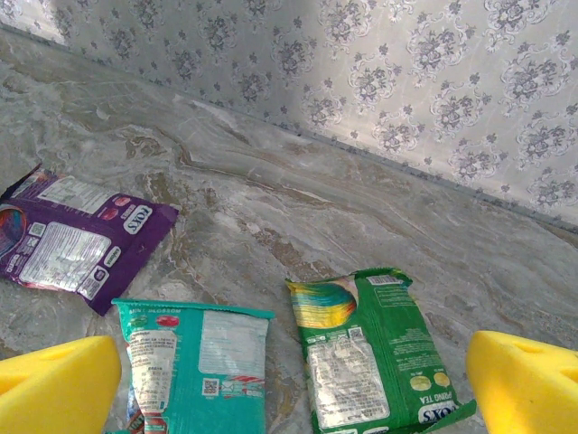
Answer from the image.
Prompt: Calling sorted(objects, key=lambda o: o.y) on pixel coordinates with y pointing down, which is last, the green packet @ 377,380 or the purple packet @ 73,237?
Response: The green packet.

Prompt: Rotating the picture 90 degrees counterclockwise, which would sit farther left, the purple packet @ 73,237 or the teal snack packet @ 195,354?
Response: The purple packet.

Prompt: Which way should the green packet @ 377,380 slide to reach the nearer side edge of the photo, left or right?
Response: Right.

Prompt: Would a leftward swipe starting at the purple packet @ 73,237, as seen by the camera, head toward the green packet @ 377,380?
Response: No.

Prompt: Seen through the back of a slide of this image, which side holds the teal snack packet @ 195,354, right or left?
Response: Right.

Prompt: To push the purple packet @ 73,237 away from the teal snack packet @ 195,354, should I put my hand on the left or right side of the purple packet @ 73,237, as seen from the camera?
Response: Right.

